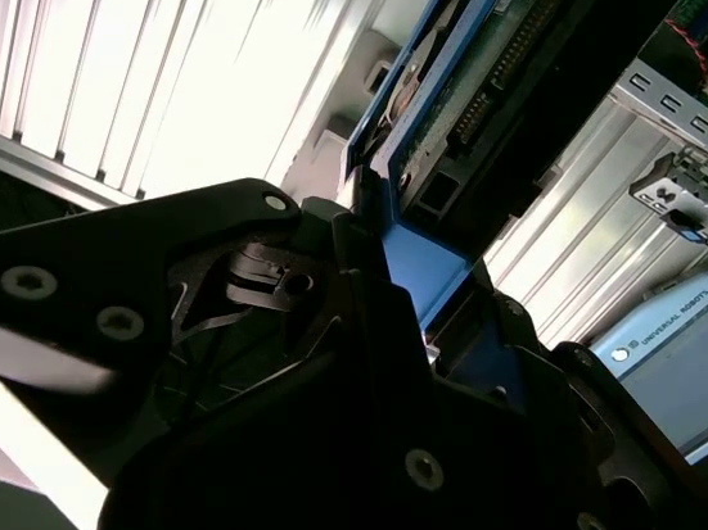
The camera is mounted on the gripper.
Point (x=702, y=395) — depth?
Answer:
Depth: 551 mm.
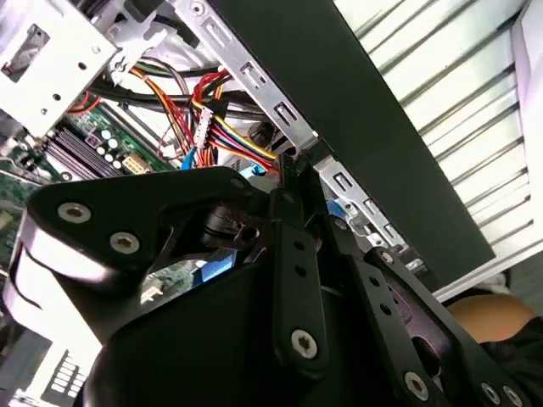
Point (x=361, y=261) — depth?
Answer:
Depth: 102 mm.
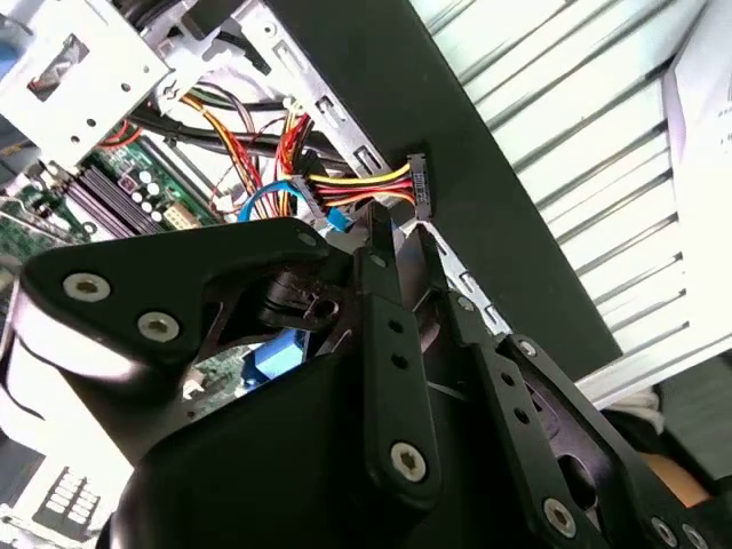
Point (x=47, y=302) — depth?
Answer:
Depth: 64 mm.
